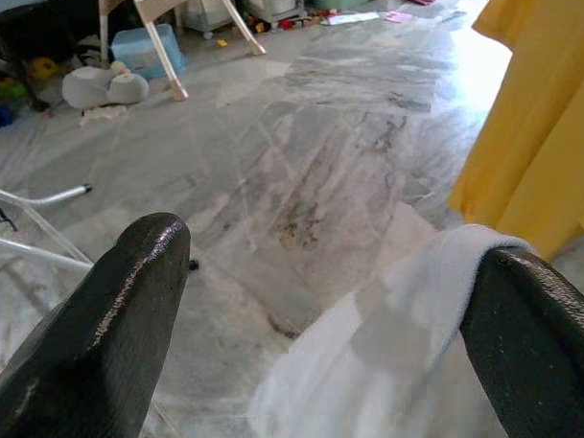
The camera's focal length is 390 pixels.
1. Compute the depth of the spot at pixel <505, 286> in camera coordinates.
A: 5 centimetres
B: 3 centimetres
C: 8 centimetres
C
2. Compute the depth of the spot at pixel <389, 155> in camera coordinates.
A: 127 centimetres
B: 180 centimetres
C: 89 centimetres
A
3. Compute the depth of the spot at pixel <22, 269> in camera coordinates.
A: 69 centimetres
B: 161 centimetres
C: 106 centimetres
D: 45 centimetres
C
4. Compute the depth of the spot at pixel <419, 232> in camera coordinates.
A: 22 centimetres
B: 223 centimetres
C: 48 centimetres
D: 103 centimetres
D
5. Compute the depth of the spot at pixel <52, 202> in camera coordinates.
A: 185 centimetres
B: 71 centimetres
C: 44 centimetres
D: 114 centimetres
D
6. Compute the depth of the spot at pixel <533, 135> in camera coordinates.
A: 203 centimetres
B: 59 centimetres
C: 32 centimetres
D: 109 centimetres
B
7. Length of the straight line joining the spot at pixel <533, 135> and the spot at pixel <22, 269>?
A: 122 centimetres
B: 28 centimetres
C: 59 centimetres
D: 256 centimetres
A
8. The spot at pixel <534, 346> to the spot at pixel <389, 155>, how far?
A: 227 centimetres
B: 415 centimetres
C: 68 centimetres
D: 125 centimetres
D
